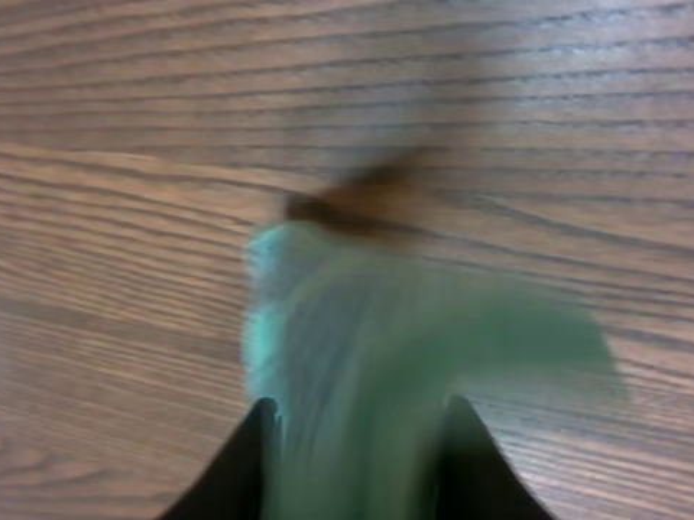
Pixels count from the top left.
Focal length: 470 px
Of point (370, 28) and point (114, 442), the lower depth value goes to point (370, 28).
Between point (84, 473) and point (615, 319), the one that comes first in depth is point (615, 319).
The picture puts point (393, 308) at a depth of 17.1 cm.
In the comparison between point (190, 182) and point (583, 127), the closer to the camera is point (583, 127).
